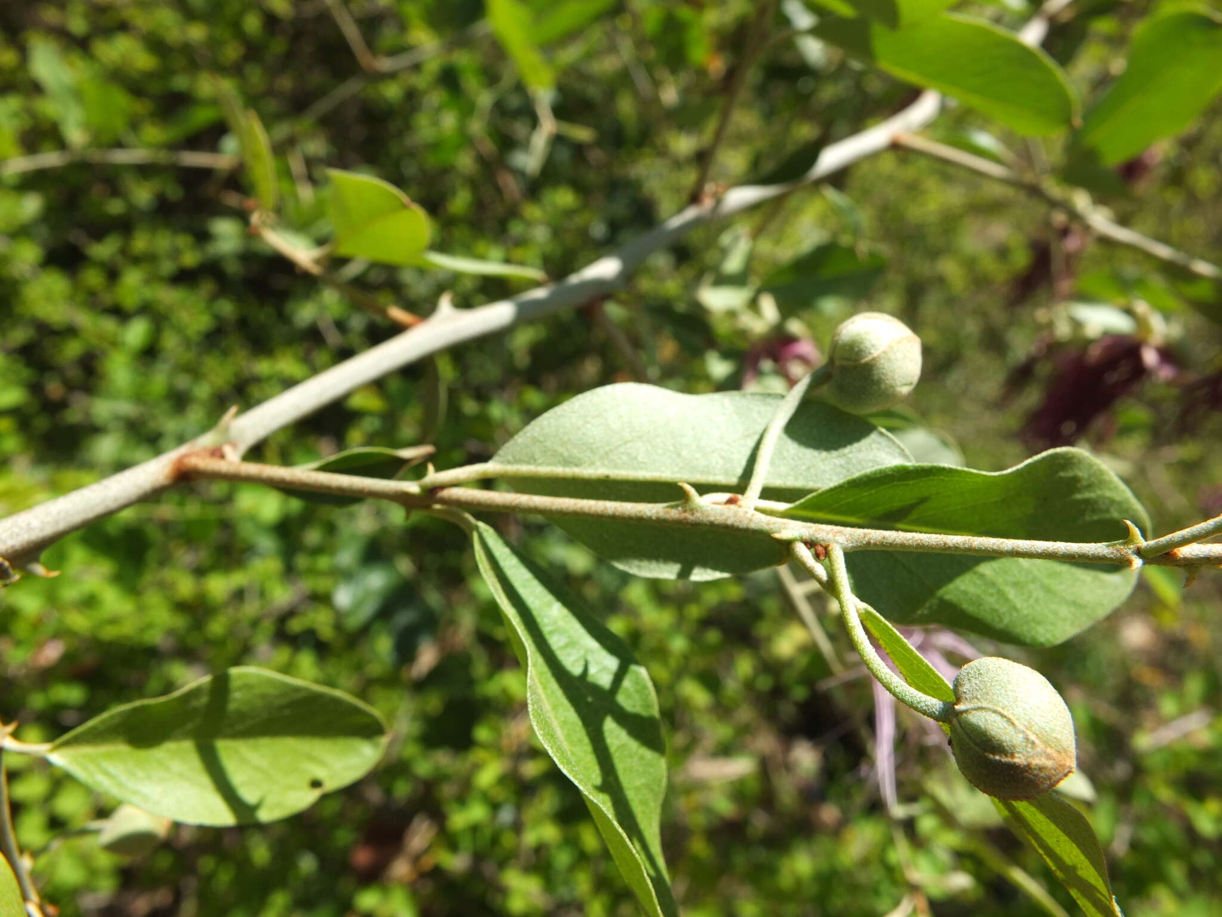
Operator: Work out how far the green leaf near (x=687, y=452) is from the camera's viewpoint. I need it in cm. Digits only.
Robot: 10.3
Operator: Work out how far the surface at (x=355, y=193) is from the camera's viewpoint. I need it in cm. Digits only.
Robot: 13.6
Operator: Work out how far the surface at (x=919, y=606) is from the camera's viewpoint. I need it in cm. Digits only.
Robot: 10.4
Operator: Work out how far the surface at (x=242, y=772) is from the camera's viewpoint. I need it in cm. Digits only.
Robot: 12.4
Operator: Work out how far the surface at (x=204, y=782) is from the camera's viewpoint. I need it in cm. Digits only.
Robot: 12.3
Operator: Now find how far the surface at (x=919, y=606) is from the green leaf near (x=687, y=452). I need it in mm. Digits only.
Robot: 31
